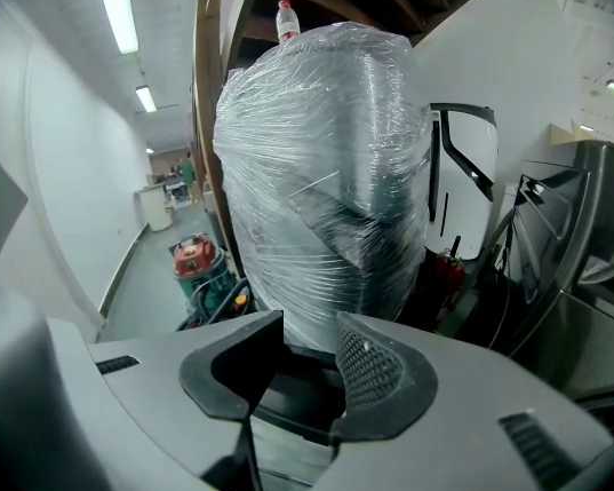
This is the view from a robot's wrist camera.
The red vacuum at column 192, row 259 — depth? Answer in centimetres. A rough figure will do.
77
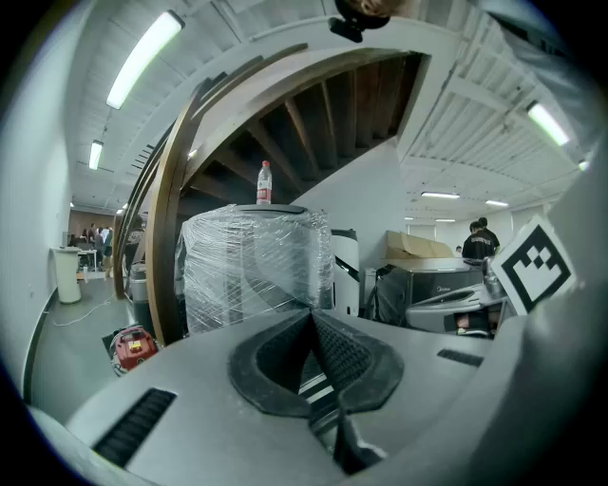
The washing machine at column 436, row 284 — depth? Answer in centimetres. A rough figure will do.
32
